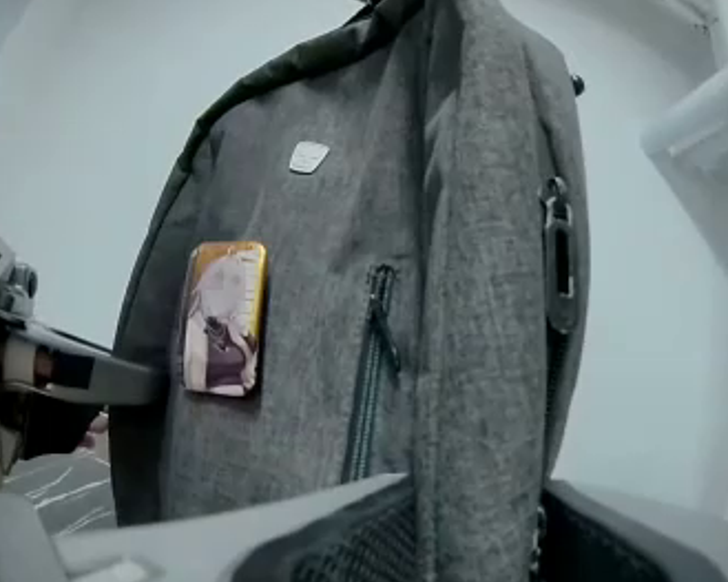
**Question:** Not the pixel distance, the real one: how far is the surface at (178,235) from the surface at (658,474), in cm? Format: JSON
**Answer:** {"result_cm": 153.4}

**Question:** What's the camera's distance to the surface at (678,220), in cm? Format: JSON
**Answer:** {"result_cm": 93.3}

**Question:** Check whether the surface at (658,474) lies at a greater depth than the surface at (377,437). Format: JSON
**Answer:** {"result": true}

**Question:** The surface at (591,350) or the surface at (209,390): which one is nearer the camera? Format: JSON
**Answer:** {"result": "surface at (209,390)"}

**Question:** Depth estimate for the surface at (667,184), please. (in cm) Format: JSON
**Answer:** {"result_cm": 95.3}

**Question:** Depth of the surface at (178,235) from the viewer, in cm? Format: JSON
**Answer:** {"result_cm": 23.9}

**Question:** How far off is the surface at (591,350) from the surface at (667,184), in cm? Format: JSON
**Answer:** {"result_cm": 81.2}

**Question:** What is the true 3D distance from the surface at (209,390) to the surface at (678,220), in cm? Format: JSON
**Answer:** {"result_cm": 155.9}

